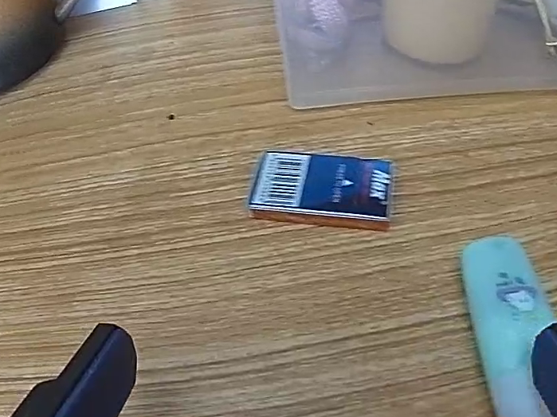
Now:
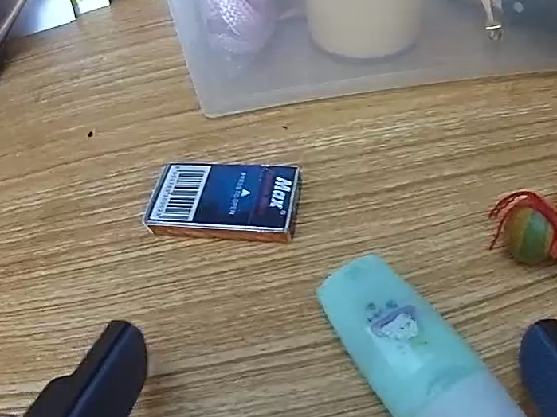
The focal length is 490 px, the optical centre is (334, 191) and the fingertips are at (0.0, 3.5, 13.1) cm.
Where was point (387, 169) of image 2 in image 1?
[468, 168]
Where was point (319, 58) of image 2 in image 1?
[396, 60]
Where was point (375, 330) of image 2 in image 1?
[502, 301]
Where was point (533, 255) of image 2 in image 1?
out of view
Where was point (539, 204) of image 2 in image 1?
out of view
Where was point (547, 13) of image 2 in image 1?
out of view
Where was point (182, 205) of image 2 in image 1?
[284, 191]
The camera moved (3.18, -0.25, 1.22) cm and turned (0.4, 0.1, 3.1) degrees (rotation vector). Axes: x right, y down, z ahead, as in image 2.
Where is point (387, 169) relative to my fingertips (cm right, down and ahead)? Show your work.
Match in image 1: (468, 168)
Lens distortion: small
Corrected for the turn = (468, 168) rotated by (-0.4, -0.1, -3.1) degrees = (466, 164)
Parallax in x = 466 - 387 = 79 px
Pixels from centre = 466 - 334 = 132 px
Depth = (focal length * move right - pixels from centre * move ahead) / parallax = (490 * 3.18 - 132 * 1.22) / 79 = (1558.2 - 161.04) / 79 = 1397.16 / 79 = 17.7 cm
Right of the camera = (x - centre x) * depth / focal length = (387 - 334) * 17.7 / 490 = 1.9 cm
Down from the camera = (y - centre y) * depth / focal length = (169 - 191) * 17.7 / 490 = -0.8 cm
Offset = (right, down, depth) - fingertips = (1.9, -0.8, 17.7) - (0.0, 3.5, 13.1) = (1.9, -4.3, 4.6) cm
Between the fingers? no
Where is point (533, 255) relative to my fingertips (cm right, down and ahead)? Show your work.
Match in image 1: out of view, so can't triangulate
Depth by eye ~ 13.2 cm
Right of the camera ~ 5.7 cm
Down from the camera ~ 1.9 cm
Offset = (right, down, depth) - fingertips = (5.7, 1.9, 13.2) - (0.0, 3.5, 13.1) = (5.7, -1.6, 0.1) cm
Between the fingers? no
